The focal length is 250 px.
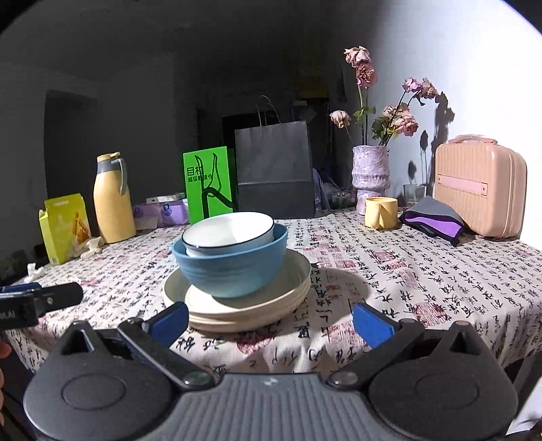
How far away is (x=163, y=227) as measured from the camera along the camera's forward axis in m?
0.904

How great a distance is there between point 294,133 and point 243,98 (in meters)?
4.020

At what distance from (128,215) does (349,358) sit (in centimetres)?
84.7

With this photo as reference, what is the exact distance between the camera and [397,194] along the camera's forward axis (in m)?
1.354

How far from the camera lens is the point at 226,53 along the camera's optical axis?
2759 millimetres

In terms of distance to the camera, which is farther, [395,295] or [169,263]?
[169,263]

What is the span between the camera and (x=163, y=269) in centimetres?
48.1

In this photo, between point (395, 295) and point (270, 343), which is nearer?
point (270, 343)

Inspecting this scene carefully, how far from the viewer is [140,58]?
237.1 cm

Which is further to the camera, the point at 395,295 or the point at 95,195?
the point at 95,195

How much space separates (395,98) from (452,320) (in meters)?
1.376

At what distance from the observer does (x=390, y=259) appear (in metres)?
0.427

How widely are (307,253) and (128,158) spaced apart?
3203 millimetres

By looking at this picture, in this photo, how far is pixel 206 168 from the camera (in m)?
0.850

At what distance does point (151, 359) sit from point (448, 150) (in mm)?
820

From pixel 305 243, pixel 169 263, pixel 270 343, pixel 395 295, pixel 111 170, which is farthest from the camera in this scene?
pixel 111 170

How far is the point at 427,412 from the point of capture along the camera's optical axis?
0.038 metres

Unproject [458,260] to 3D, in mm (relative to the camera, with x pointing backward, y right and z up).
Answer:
(-382, 352, -29)

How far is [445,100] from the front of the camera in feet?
2.213

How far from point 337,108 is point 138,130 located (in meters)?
2.516

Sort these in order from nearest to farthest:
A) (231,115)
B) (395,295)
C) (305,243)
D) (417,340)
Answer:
1. (417,340)
2. (395,295)
3. (305,243)
4. (231,115)

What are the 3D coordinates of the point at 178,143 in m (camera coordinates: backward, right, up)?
(-2.862, -1.185, 1.287)

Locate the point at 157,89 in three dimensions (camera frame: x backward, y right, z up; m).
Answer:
(-2.554, -1.482, 2.006)
